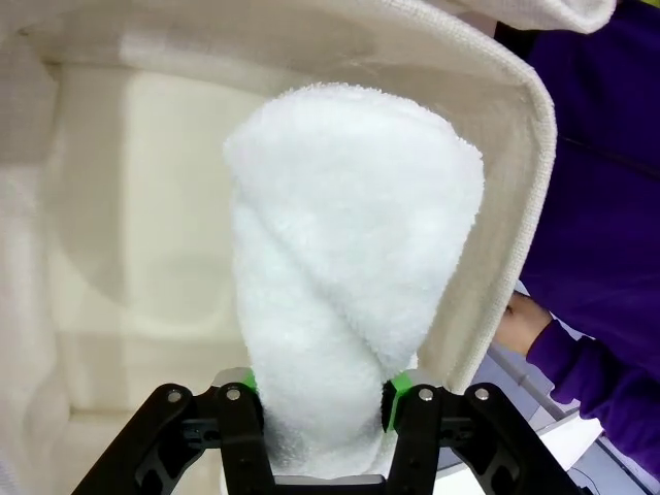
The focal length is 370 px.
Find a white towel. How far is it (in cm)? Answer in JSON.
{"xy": [345, 259], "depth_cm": 9.4}
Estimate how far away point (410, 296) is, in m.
0.100
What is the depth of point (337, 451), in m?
0.116
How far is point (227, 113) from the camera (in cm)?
18.1
